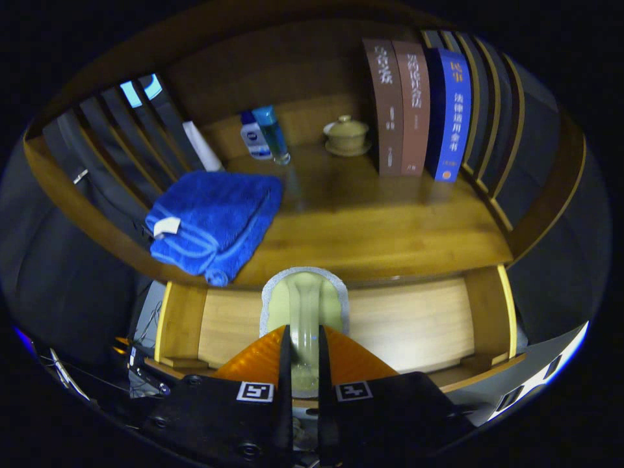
From the viewpoint of this photo, the little lidded cup at pixel (346, 135) is 31 cm away.
Between the pale green scrubber at pixel (305, 299) and the wooden worktop at pixel (379, 227), the more distant from the lens is the wooden worktop.
The camera sees point (158, 296) at a depth of 83 cm.
The depth of point (182, 132) is 32 cm.
Measured from the camera, the folded blue towel at pixel (210, 221) is 24 cm away.
